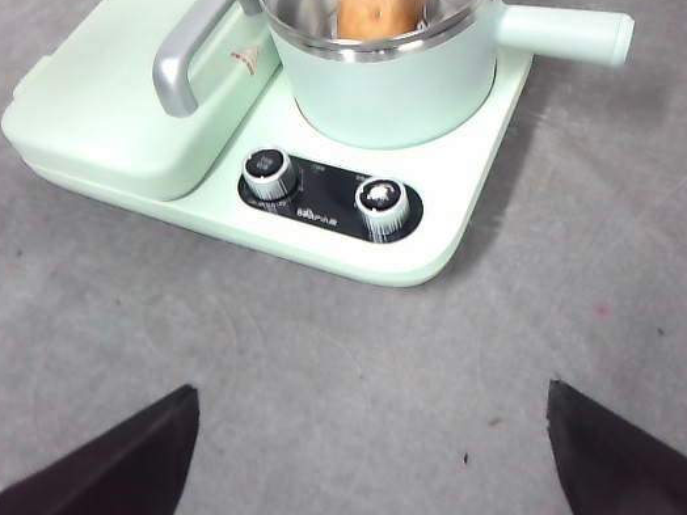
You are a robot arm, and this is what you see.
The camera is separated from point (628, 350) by 368 millimetres.
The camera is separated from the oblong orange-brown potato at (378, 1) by 381 millimetres.
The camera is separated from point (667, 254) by 396 millimetres.
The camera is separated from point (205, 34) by 414 millimetres.
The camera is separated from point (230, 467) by 378 millimetres.
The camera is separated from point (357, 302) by 422 millimetres.
